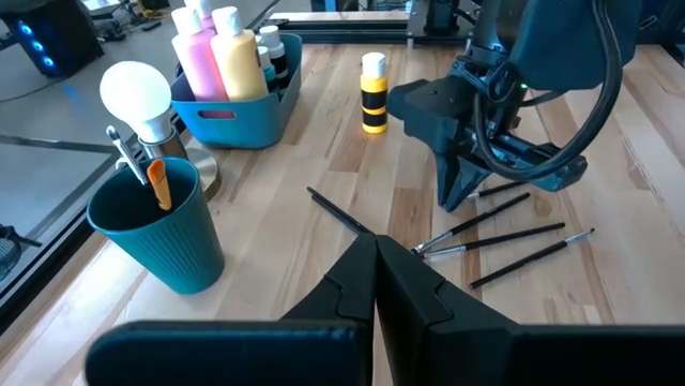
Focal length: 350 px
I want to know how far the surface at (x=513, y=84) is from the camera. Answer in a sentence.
The distance from the camera to the surface at (x=513, y=84) is 25.6 cm.
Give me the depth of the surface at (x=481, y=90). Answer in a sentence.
The surface at (x=481, y=90) sits 26.0 cm from the camera.
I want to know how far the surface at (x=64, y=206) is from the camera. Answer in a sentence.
The camera is separated from the surface at (x=64, y=206) by 172.1 cm.
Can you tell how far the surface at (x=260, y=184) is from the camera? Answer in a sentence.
The surface at (x=260, y=184) is at a depth of 41.2 cm.
